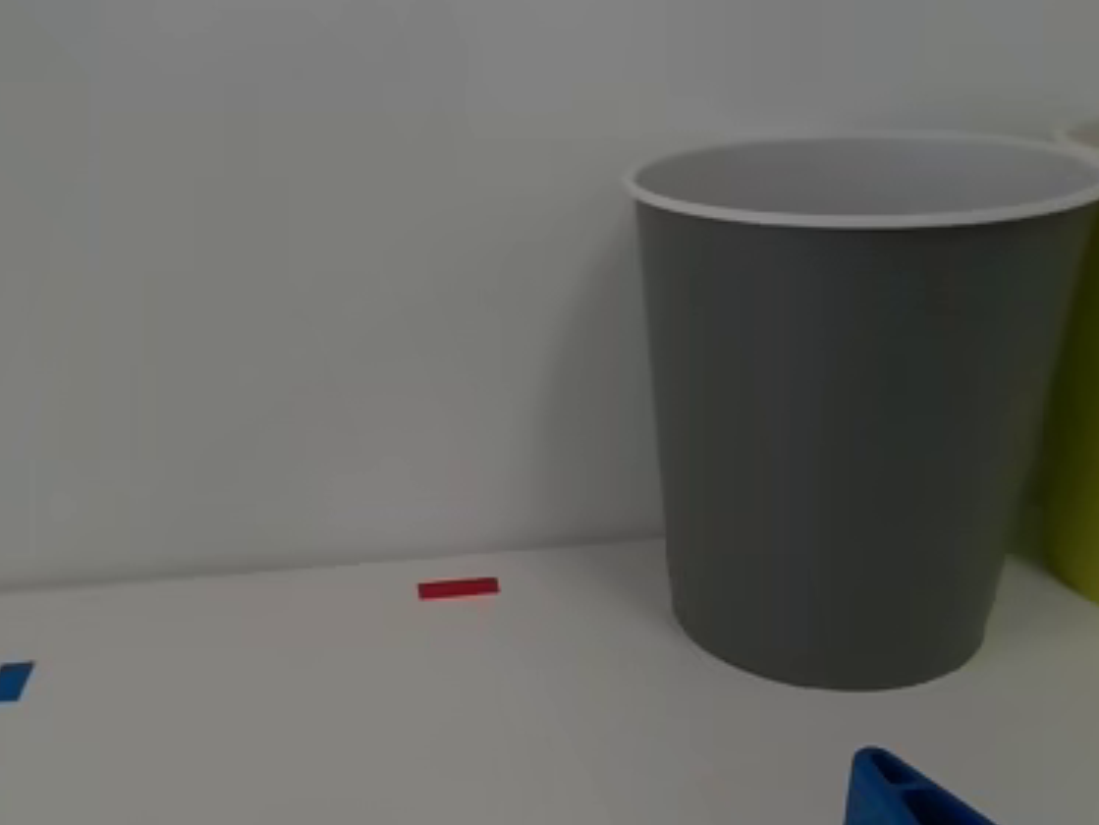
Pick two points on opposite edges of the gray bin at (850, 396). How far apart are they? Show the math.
Real size ≈ 28.3 cm
Edge pixels: (872, 139), (872, 687)
Size in the image = 687 − 139 = 548 px
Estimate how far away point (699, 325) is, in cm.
50.4
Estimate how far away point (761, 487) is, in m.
0.516
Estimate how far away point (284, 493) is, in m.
0.686
